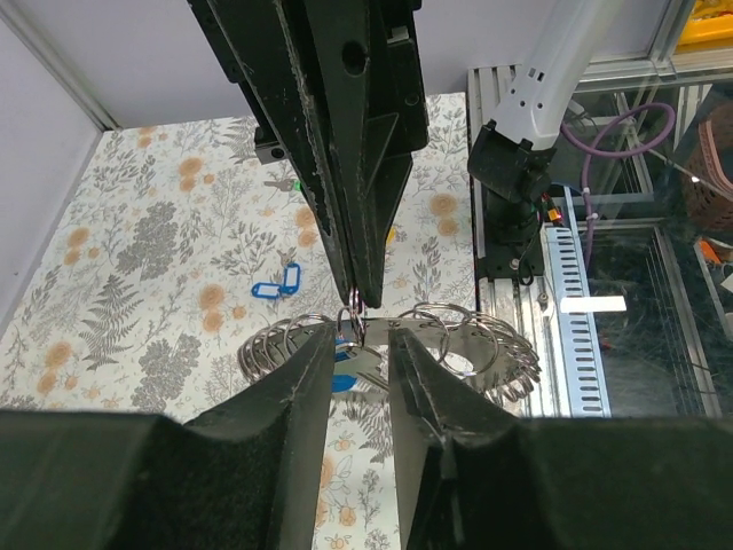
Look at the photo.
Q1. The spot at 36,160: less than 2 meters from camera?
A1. Yes.

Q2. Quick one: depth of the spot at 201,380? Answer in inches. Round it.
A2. 23

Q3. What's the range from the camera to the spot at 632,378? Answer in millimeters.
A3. 478

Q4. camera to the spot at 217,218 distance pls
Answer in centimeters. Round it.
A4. 71

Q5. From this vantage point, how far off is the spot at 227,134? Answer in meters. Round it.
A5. 0.80

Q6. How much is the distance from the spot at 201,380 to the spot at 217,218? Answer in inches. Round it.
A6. 10

